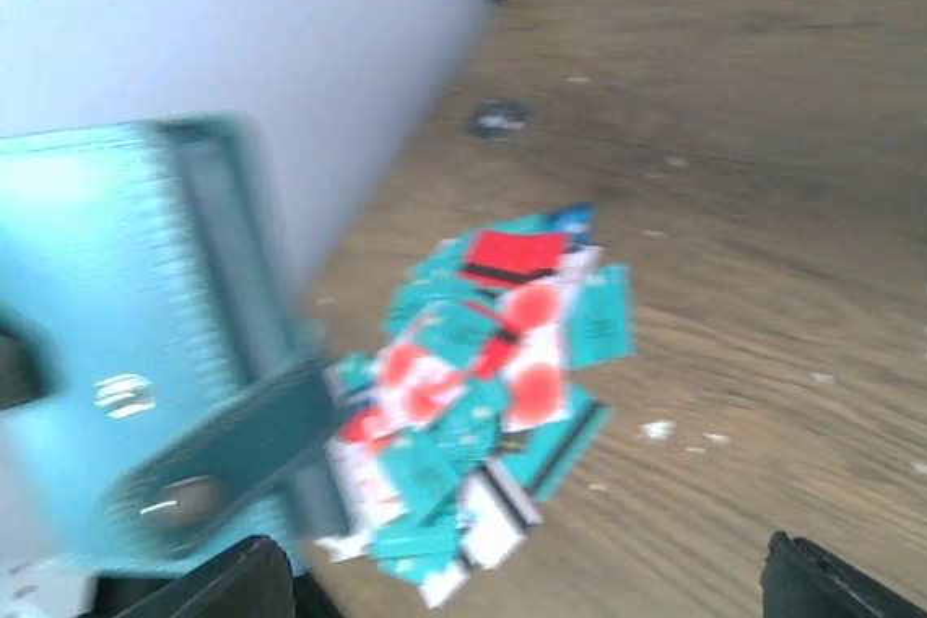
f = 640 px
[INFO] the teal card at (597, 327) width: 5.0 cm
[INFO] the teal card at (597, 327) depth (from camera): 50.3 cm
